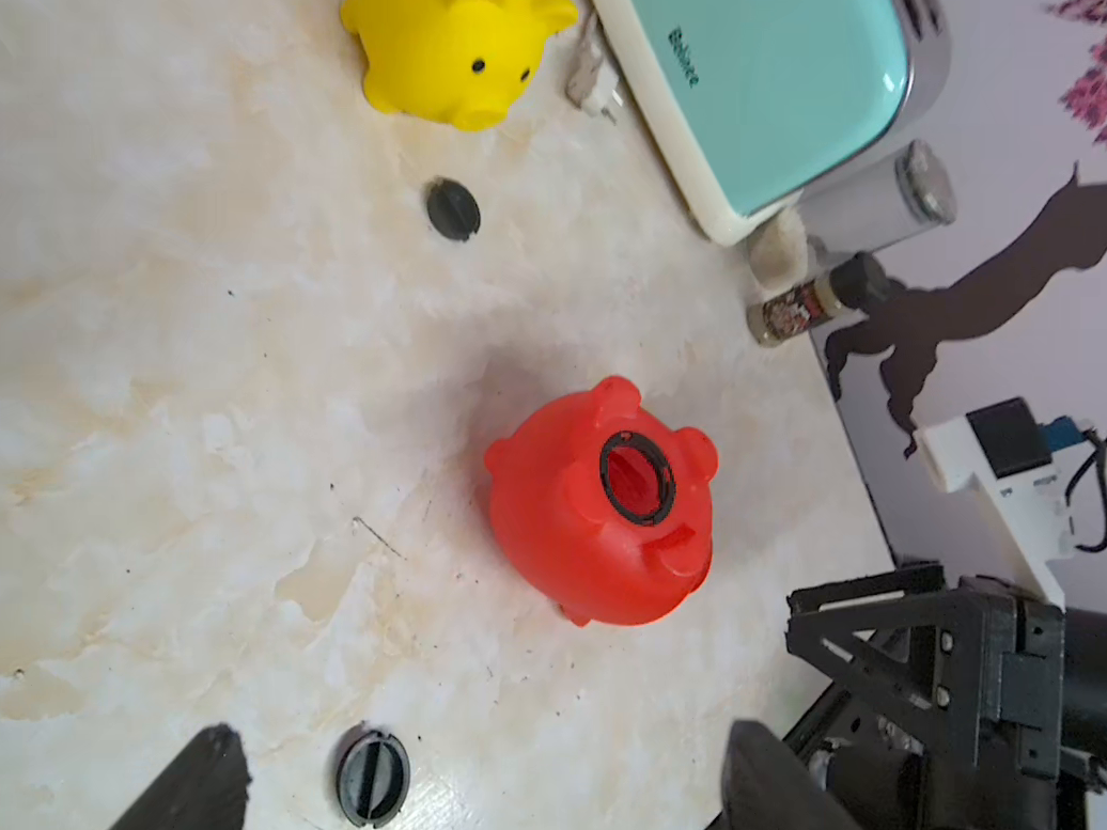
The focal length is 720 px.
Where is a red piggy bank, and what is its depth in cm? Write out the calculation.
Position in the image: (598, 503)
Opposite edges: (522, 573), (704, 435)
Apparent size = sqrt((704 - 522)^2 + (573 - 435)^2) = 228 px
Actual size: about 11.1 cm
Depth = focal length * actual size / apparent size = 720 * 11.1 / 228 = 35.1 cm
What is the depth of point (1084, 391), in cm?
62.1
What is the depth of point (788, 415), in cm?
62.9
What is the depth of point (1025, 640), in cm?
29.7
